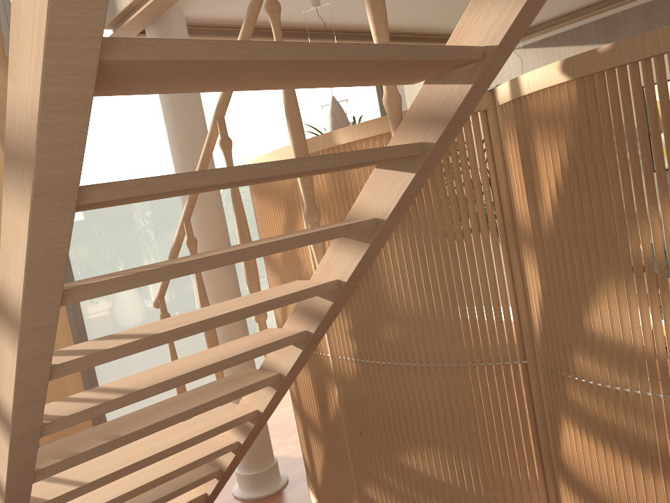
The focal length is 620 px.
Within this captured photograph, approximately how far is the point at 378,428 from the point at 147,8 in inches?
80.6

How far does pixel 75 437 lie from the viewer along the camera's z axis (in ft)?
6.28

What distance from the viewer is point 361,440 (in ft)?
7.27

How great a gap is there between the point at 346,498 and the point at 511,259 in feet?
3.99

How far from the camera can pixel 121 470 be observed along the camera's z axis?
6.72 feet

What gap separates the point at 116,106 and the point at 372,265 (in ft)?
10.9

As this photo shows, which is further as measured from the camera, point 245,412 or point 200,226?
point 200,226

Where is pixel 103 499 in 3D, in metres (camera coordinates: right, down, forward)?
(-0.85, 0.91, 2.24)

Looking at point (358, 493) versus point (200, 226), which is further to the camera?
point (200, 226)

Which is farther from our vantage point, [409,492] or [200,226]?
[200,226]

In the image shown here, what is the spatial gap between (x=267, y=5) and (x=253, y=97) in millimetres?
3592

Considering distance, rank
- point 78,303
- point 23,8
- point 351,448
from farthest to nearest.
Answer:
point 78,303 → point 351,448 → point 23,8

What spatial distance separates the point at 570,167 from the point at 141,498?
2.17 metres

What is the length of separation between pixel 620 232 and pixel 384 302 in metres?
0.81

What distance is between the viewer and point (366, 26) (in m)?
4.02

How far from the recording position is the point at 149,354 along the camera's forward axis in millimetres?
4655

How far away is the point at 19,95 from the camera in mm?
847

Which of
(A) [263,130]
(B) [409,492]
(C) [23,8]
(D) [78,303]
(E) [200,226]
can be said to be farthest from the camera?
(A) [263,130]

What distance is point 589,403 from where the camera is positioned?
1550 millimetres

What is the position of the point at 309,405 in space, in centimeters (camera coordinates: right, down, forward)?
(-10, 63, 250)

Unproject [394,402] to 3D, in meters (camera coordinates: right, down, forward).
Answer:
(0.20, 0.50, 2.05)

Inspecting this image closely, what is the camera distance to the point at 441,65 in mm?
1328

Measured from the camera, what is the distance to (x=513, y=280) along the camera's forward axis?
1777 millimetres
